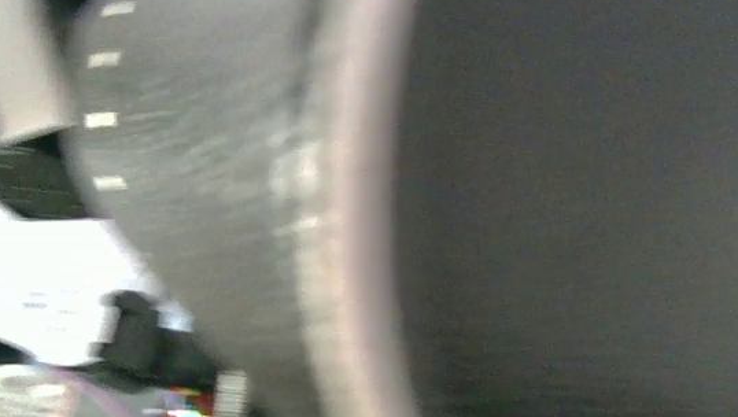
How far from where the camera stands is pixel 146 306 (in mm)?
598

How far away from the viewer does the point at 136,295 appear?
59.4 centimetres

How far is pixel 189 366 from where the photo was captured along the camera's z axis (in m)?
0.633

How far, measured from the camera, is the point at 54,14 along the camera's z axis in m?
0.156

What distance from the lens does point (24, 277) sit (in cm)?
51.6

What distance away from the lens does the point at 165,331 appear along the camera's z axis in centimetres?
62.4

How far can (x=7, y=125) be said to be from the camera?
0.521 feet

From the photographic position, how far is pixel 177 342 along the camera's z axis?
2.069 ft
